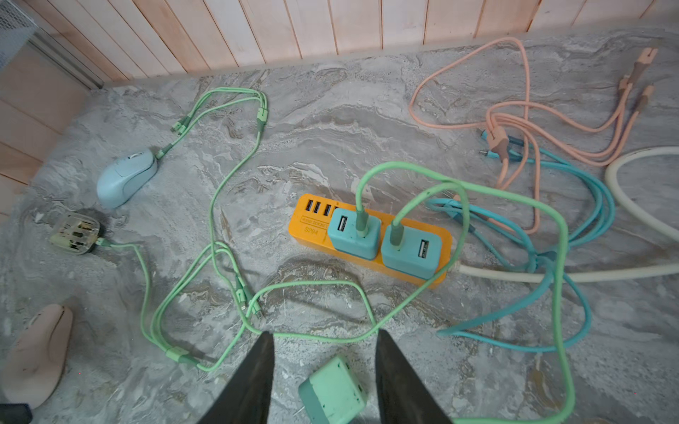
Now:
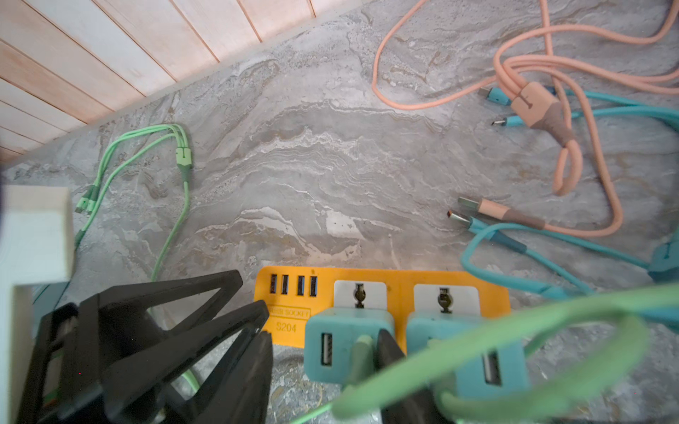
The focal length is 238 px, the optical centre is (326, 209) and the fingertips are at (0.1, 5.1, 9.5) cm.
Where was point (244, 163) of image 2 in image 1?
[304, 132]
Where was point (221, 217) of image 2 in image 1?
[278, 162]
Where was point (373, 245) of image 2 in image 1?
[378, 206]
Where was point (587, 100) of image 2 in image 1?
[540, 154]
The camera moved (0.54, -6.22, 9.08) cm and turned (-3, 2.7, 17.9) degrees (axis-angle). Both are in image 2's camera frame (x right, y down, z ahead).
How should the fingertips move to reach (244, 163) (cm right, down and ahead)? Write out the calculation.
Same point in image 1: (304, 132)
Lens distortion: small, but non-square pixels can throw off triangulation
Depth ≈ 25.7 cm
Right of the camera ≈ -8.8 cm
Down from the camera ≈ -4.6 cm
Offset = (right, down, depth) − fingertips = (-8.8, -4.6, 25.7) − (0.1, 5.1, 9.5) = (-8.9, -9.7, 16.2) cm
Would closing now pinch that exact spot? no
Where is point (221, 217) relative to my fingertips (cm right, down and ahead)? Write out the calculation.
Same point in image 1: (278, 162)
Lens distortion: small, but non-square pixels can throw off triangulation
Depth ≈ 24.8 cm
Right of the camera = (x − centre x) × depth / focal length = (221 − 326) × 24.8 / 238 = -10.9 cm
Down from the camera = (y − centre y) × depth / focal length = (217 − 209) × 24.8 / 238 = 0.8 cm
Offset = (right, down, depth) − fingertips = (-10.9, 0.8, 24.8) − (0.1, 5.1, 9.5) = (-11.0, -4.3, 15.3) cm
Would closing now pinch that exact spot? no
